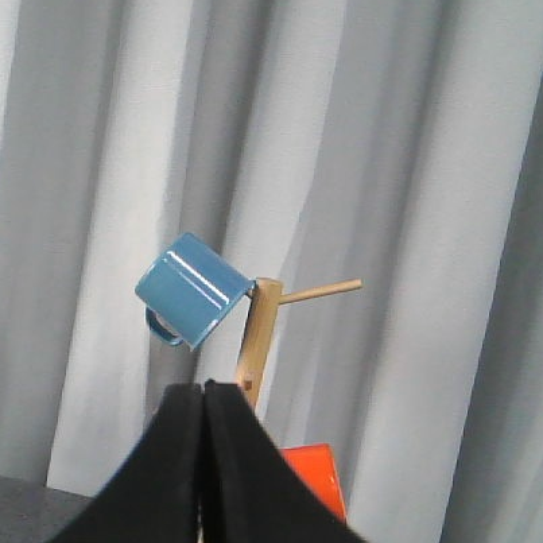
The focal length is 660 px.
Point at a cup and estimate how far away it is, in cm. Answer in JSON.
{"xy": [192, 287], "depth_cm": 48.9}
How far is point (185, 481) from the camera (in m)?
0.083
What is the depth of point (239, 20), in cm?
63.2
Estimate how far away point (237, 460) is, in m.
0.087
